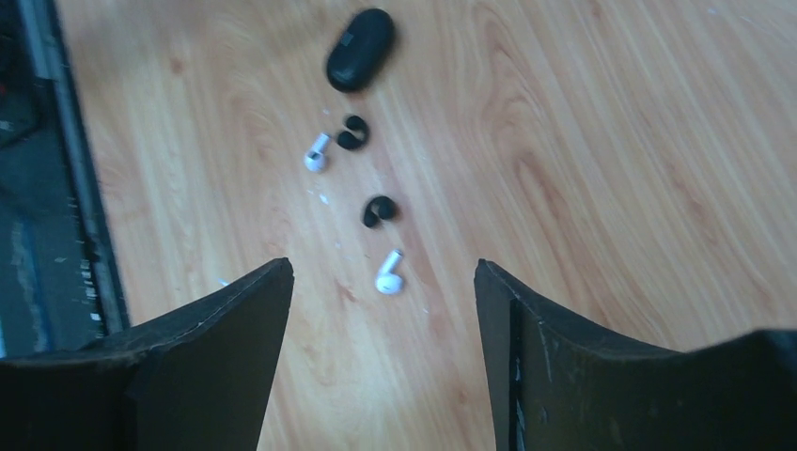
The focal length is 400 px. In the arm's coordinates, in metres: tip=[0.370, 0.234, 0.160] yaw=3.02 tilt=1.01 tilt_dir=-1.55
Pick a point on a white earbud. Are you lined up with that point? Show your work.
White earbud: at (388, 282)
Spot straight below the gripper: (432, 270)
Error right in the image ≈ -0.030 m
Error up in the image ≈ -0.009 m
Image right, in the arm's axes = (cos(yaw), sin(yaw)) = (cos(3.02), sin(3.02)) = (-0.993, 0.121)
Image up, in the arm's axes = (-sin(yaw), cos(yaw)) = (-0.121, -0.993)
Move = error right × image right + error up × image up = -0.030 × (-0.993, 0.121) + (-0.009) × (-0.121, -0.993) = (0.031, 0.005) m
Goal = tip + move = (0.370, 0.234) + (0.031, 0.005) = (0.401, 0.239) m
Length of the move = √(0.031² + 0.005²) = 0.031 m
Lined up (within 0.02 m)? 0.031 ≥ 0.02, so no
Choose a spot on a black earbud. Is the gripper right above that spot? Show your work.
Black earbud: at (380, 207)
Spot straight below the gripper: (432, 270)
Error right in the image ≈ -0.035 m
Error up in the image ≈ 0.045 m
Image right, in the arm's axes = (cos(yaw), sin(yaw)) = (cos(3.02), sin(3.02)) = (-0.993, 0.121)
Image up, in the arm's axes = (-sin(yaw), cos(yaw)) = (-0.121, -0.993)
Move = error right × image right + error up × image up = -0.035 × (-0.993, 0.121) + 0.045 × (-0.121, -0.993) = (0.029, -0.049) m
Goal = tip + move = (0.370, 0.234) + (0.029, -0.049) = (0.399, 0.185) m
Length of the move = √(0.029² + (-0.049)²) = 0.057 m
Lined up (within 0.02 m)? 0.057 ≥ 0.02, so no
